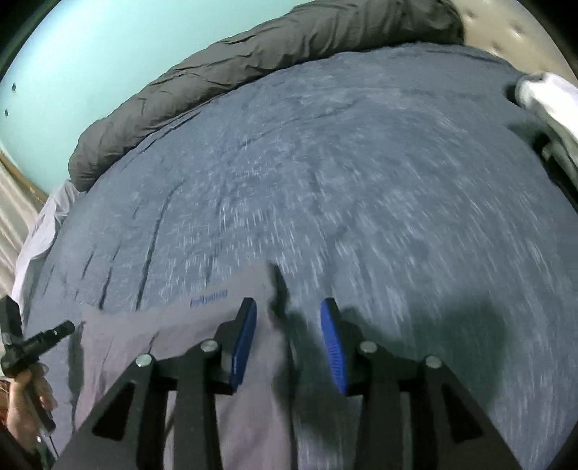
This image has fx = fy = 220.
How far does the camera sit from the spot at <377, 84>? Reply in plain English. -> It's about 291 mm away.
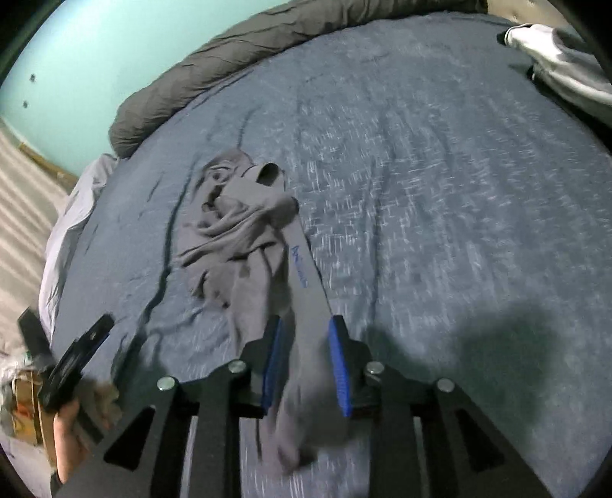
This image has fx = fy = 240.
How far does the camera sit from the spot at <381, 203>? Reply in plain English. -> It's about 190 mm away.
